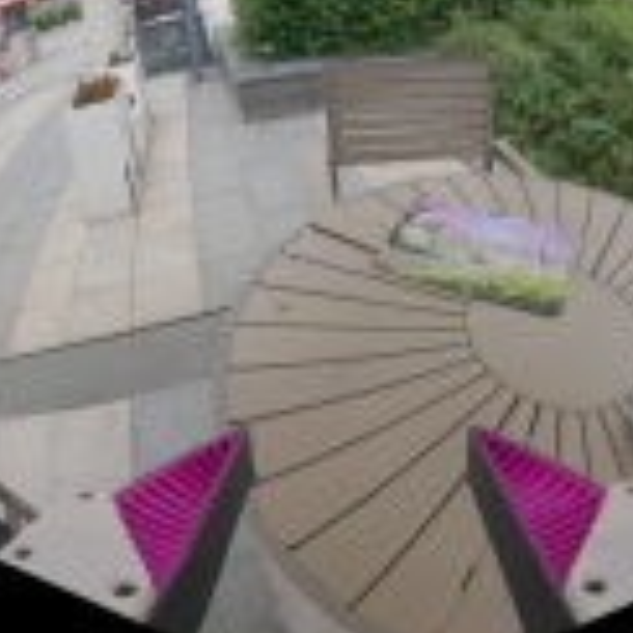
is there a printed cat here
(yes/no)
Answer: No
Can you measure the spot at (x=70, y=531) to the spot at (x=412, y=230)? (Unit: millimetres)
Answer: 669 mm
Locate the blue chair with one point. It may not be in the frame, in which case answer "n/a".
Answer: n/a
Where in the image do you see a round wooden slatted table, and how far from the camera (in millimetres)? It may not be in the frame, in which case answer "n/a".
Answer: (x=407, y=386), 490 mm
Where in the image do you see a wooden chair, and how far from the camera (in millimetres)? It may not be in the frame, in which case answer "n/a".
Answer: (x=407, y=116), 1190 mm
